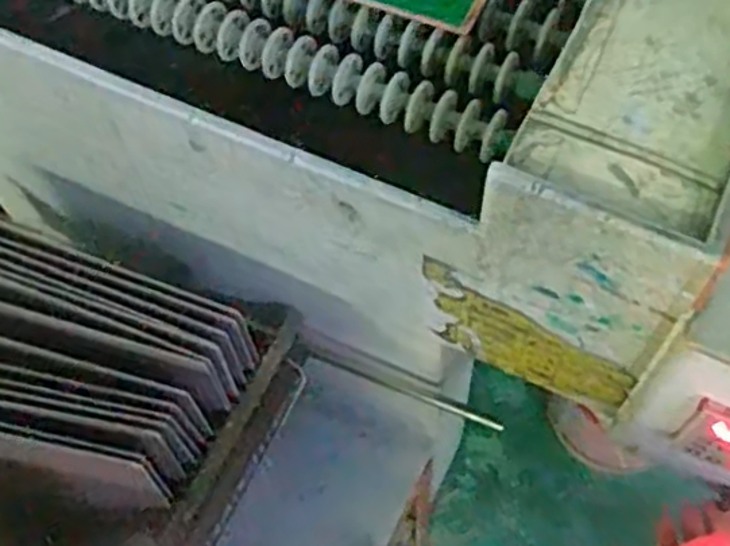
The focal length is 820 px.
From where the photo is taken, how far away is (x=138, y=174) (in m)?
0.72

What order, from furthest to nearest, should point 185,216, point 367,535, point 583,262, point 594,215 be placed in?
point 367,535 > point 185,216 > point 583,262 > point 594,215

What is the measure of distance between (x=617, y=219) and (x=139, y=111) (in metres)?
0.36

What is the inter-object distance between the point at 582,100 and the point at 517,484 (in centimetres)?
110.2

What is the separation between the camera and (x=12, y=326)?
0.74 meters

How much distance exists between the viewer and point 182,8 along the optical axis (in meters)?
0.65

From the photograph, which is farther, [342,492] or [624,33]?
[342,492]

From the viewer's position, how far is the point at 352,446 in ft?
3.28

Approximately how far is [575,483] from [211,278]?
0.86m

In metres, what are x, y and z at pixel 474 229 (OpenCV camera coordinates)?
(0.072, -0.028, 0.531)

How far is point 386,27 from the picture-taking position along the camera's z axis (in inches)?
24.91

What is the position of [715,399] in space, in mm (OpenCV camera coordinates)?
(228, 82, 517)

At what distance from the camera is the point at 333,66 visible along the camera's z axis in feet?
2.04

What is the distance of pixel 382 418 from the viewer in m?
1.01

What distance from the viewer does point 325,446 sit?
3.282ft

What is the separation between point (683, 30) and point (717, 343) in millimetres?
212

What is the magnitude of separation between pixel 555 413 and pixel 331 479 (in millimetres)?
599

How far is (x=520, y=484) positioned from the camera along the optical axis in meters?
1.48

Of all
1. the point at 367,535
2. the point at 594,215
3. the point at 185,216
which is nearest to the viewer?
the point at 594,215

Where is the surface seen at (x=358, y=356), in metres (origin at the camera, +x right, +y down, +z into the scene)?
(-0.005, 0.085, 0.839)

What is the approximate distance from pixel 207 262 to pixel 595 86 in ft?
1.57

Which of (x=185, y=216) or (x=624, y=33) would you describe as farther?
(x=185, y=216)

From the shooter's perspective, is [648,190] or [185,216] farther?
[185,216]
